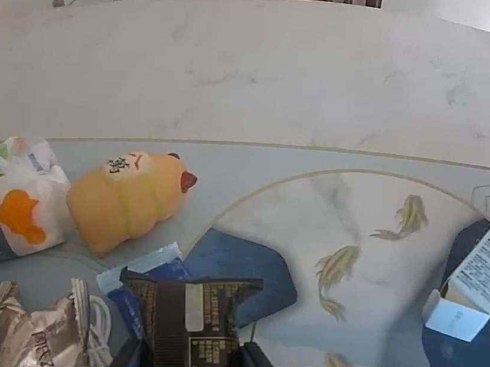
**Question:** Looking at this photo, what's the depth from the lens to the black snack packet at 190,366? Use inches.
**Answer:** 5.1 inches

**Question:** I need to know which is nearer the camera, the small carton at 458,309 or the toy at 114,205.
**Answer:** The small carton

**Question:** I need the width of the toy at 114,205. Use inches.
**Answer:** 1.8 inches

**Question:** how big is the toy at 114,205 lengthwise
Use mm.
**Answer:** 75 millimeters

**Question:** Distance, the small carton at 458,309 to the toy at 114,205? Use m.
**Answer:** 0.196 meters

